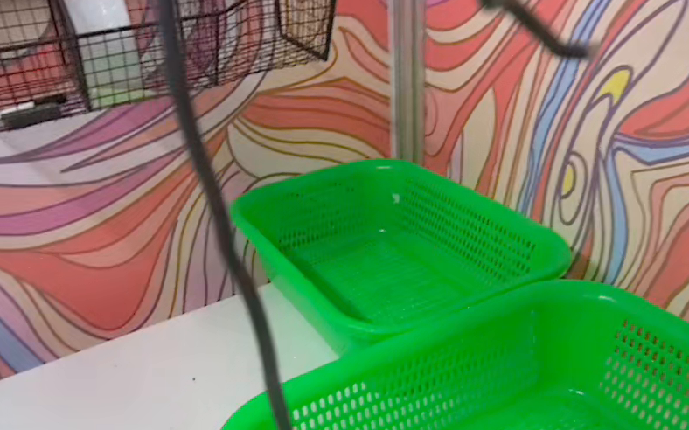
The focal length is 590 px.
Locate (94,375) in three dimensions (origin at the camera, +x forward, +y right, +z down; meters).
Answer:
(0.615, -0.269, 0.164)

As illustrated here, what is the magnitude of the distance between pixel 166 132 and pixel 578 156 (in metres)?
0.47

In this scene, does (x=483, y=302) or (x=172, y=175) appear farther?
(x=172, y=175)

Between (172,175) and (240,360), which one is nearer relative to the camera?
(240,360)

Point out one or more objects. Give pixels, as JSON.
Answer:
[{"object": "black cable", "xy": [211, 181]}]

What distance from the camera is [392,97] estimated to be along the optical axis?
0.86 metres

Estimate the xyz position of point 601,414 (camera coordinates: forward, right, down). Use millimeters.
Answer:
(499, 225, 167)

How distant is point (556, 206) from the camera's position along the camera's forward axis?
68.0 centimetres

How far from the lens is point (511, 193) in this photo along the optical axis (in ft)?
2.43

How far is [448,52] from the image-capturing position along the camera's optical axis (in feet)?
2.61

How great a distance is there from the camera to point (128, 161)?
70.3 centimetres

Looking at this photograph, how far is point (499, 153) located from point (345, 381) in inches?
16.20

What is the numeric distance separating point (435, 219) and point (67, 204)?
1.470ft

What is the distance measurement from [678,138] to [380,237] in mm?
399

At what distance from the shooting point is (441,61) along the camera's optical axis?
0.81 metres

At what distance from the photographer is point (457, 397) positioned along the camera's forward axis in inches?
19.28

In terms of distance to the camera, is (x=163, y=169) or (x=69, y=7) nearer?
(x=69, y=7)

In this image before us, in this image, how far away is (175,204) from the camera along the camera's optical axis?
0.74 metres
